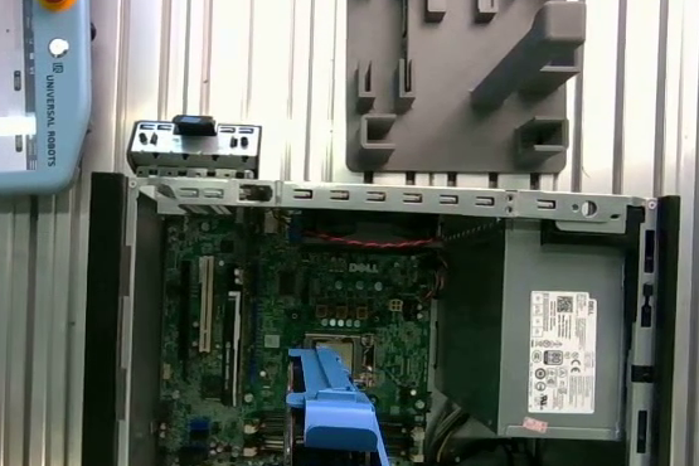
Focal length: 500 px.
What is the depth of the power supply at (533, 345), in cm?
31.5
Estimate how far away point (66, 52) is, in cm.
42.7
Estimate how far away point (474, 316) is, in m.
0.37
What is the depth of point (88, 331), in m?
0.30
